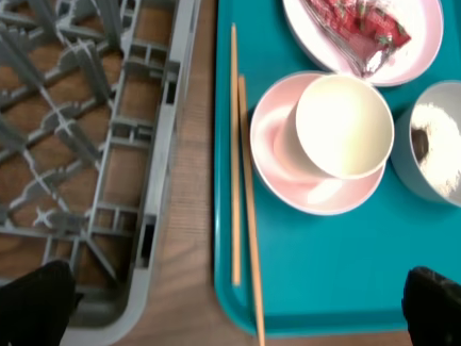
1. Which way should the round plate seen at (330, 197) be pushed to move it toward the nearest side edge of the photo, left or right?
right
2. In normalised coordinates running from -1 at the right edge to +1 at the left edge, is the round plate seen at (330, 197)'s horizontal coordinate negative or positive?
negative
3. Would turning the camera left reduce the error in centring the teal tray seen at (338, 259)?
no
